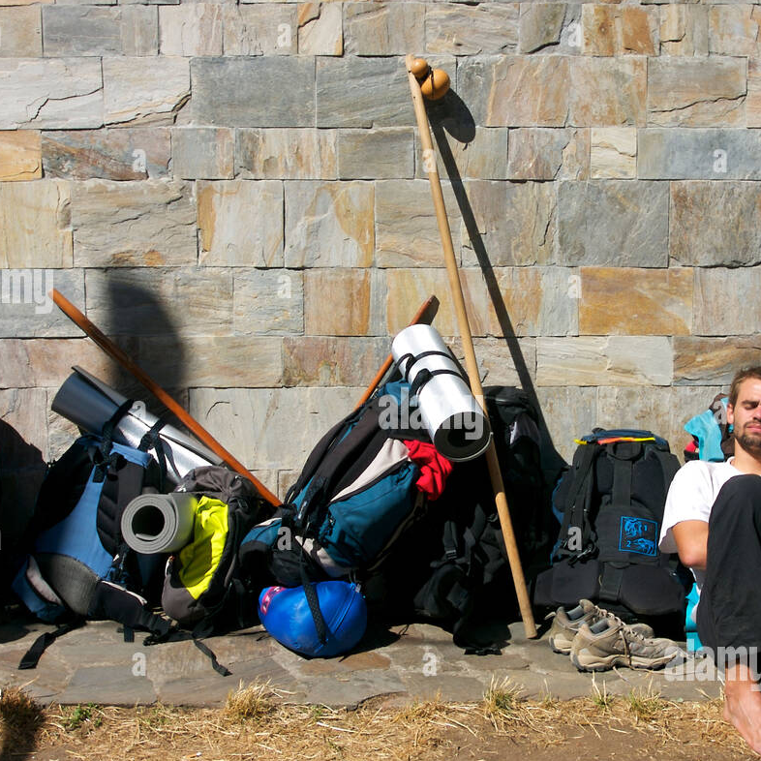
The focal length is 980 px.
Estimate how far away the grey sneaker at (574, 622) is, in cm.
392.2
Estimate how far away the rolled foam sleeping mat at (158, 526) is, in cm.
397.3
